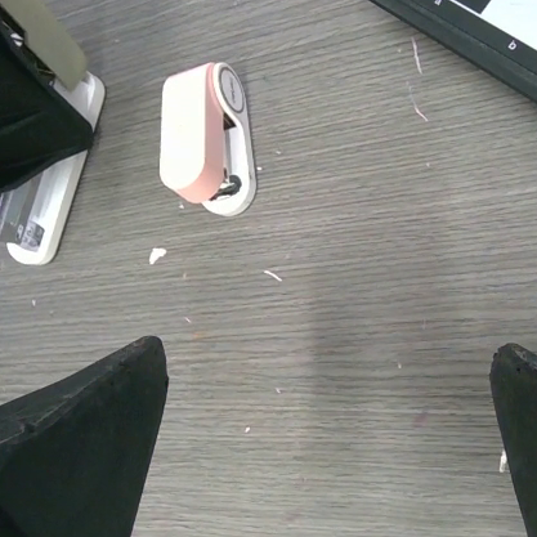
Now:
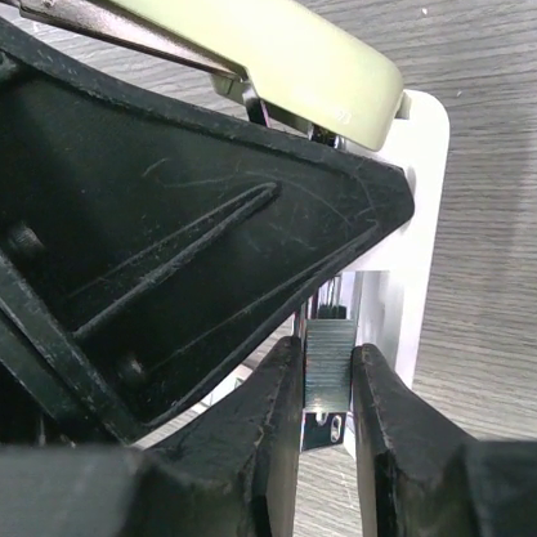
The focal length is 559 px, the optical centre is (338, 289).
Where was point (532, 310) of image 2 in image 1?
[128, 250]
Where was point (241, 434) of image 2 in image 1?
on the gripper
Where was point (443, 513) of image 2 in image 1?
on the gripper
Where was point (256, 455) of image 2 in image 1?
on the gripper
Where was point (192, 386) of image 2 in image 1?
moved
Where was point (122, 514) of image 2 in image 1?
on the gripper
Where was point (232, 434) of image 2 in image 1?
on the gripper
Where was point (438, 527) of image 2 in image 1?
on the gripper
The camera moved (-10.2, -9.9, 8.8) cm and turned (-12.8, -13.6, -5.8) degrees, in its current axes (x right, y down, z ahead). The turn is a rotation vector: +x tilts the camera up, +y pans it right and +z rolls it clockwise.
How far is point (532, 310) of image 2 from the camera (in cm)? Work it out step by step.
Match in image 1: (128, 250)
Lens distortion: small
With the camera's turn undone = (128, 250) rotated by (12.8, 13.6, 5.8) degrees = (275, 112)
Parallax in x = 275 - 532 = -257 px
Pixels from centre = 275 - 338 = -63 px
Depth = (focal length * move right - pixels from centre * move ahead) / parallax = (559 * (-10.2) - (-63) * 8.8) / (-257) = (-5701.8 - (-554.4)) / (-257) = -5147.4 / (-257) = 20.0 cm
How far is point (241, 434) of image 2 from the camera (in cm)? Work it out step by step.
Match in image 1: it moves with the camera, so can't triangulate
Depth: about 8.4 cm
